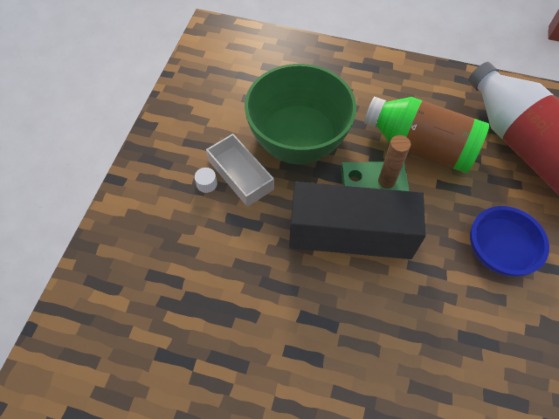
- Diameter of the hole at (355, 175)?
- 1.4cm
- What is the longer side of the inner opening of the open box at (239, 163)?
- 6.9cm
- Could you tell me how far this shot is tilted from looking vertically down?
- 29 degrees
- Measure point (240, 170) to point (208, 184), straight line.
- 4.2cm
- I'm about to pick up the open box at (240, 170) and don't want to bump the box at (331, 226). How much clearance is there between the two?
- 3.0cm
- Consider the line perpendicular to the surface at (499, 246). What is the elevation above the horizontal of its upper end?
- 90 degrees
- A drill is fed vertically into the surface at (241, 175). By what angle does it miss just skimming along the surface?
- 90 degrees
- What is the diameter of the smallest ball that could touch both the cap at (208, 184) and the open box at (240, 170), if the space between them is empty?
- 0.7cm
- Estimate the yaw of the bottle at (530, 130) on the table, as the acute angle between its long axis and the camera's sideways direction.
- 59 degrees
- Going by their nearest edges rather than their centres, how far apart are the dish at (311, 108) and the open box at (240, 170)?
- 1.4cm
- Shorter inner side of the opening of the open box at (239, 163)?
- 3.1cm
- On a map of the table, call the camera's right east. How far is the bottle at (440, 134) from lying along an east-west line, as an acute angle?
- 25 degrees
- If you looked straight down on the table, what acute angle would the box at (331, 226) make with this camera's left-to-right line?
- 6 degrees
